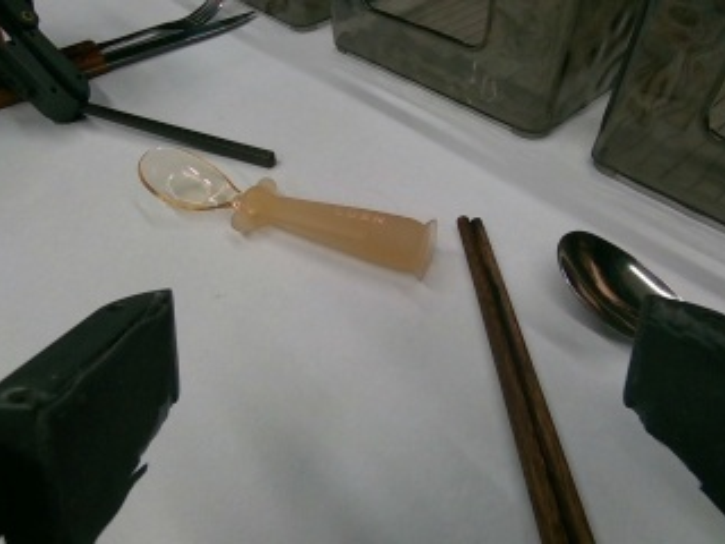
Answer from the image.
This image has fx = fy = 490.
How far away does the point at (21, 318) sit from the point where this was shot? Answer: 0.176 m
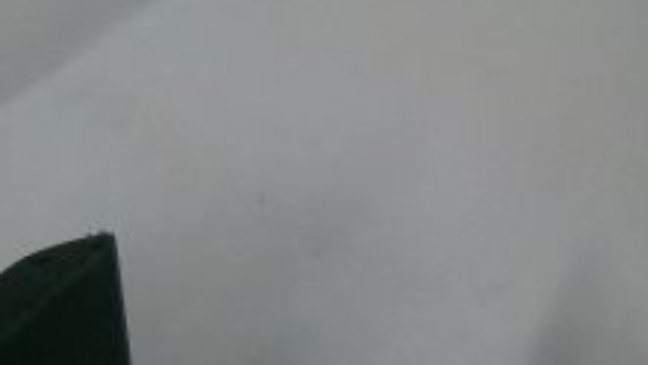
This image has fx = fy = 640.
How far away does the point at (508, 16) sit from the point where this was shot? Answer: 0.200 m
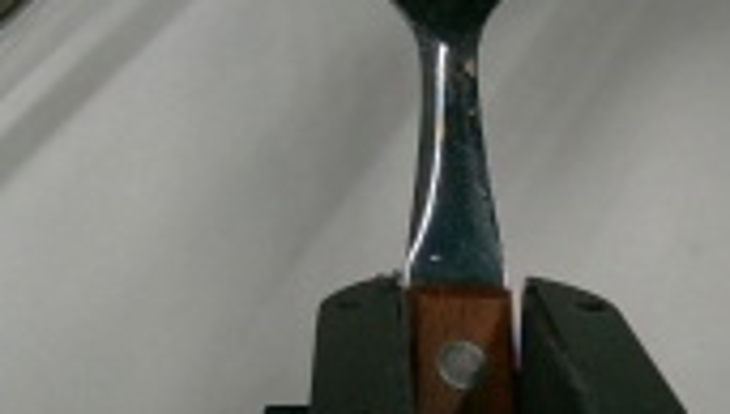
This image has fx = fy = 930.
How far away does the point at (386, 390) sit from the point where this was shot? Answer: 0.081 m
